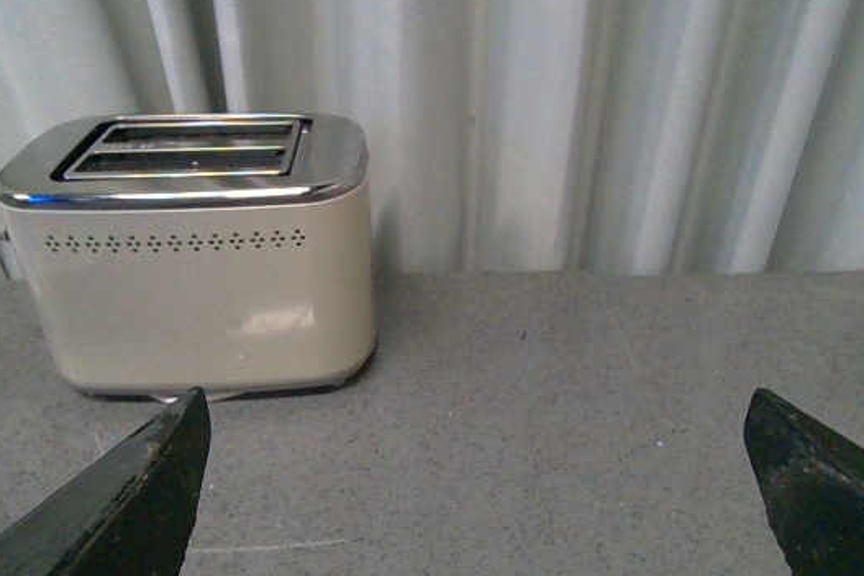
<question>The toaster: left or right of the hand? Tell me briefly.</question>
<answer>Left!</answer>
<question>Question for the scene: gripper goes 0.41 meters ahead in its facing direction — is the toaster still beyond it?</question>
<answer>no</answer>
